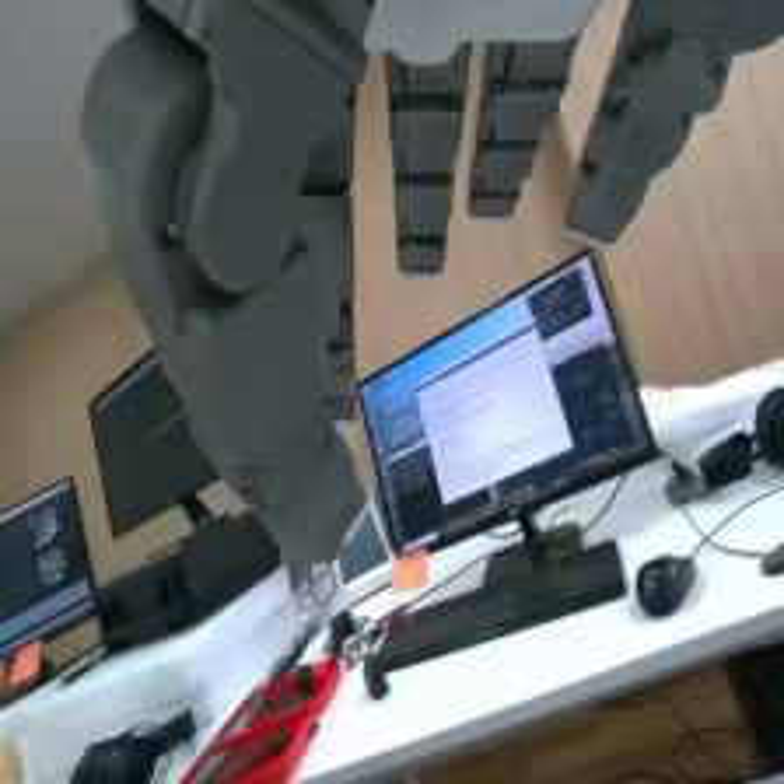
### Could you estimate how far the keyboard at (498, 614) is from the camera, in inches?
30

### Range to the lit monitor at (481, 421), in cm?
99

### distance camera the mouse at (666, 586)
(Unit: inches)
23

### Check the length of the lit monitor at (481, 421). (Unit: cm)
53

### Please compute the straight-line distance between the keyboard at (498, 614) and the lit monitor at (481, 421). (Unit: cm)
31

